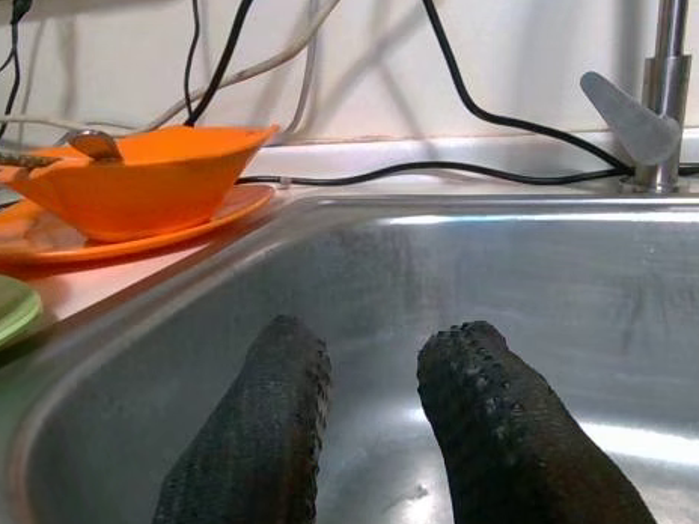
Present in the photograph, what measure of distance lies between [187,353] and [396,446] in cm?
19.7

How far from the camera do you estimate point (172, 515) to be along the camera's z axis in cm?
6.1

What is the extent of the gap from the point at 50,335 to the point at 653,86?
385 mm

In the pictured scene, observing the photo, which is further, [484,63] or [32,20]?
[32,20]

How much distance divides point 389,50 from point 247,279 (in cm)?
26.2

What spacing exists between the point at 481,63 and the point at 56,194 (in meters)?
0.332

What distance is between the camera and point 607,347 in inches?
16.01

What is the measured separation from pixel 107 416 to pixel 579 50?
1.366 feet

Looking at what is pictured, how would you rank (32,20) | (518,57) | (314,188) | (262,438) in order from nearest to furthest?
1. (262,438)
2. (518,57)
3. (314,188)
4. (32,20)

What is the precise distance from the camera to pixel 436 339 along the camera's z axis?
0.330ft

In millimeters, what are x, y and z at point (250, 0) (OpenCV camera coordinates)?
(-73, -191, 452)

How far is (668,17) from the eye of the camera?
0.386 meters

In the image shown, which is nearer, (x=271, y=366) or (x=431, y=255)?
(x=271, y=366)

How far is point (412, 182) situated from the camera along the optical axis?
0.512m

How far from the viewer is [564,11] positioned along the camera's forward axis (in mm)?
461

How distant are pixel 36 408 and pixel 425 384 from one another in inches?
6.45

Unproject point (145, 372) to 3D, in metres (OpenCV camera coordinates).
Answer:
(-0.094, 0.051, 0.273)

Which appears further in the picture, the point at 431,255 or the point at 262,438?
the point at 431,255

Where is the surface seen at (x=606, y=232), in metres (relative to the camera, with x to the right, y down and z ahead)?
(0.165, -0.018, 0.392)

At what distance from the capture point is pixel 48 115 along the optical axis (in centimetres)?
66.8

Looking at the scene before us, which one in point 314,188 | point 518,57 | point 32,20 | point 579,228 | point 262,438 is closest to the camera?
point 262,438

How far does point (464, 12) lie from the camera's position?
19.14 inches

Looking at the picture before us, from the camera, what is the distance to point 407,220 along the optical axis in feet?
1.403
